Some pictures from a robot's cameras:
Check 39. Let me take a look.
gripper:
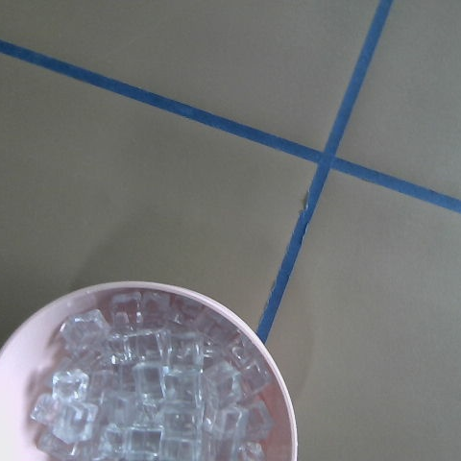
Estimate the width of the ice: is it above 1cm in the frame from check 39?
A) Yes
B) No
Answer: A) Yes
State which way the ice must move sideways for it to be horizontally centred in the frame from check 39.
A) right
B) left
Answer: A) right
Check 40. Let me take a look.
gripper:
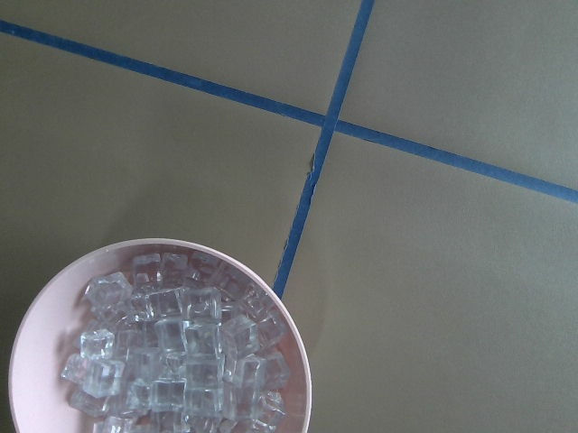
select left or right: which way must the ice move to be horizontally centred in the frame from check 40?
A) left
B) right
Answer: B) right
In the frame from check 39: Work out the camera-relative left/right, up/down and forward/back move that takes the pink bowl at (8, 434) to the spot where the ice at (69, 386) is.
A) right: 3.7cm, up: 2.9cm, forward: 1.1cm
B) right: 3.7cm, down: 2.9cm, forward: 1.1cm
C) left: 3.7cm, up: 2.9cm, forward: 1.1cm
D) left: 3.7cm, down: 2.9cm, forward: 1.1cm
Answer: A) right: 3.7cm, up: 2.9cm, forward: 1.1cm
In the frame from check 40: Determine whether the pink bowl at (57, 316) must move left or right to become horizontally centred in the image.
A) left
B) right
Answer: B) right
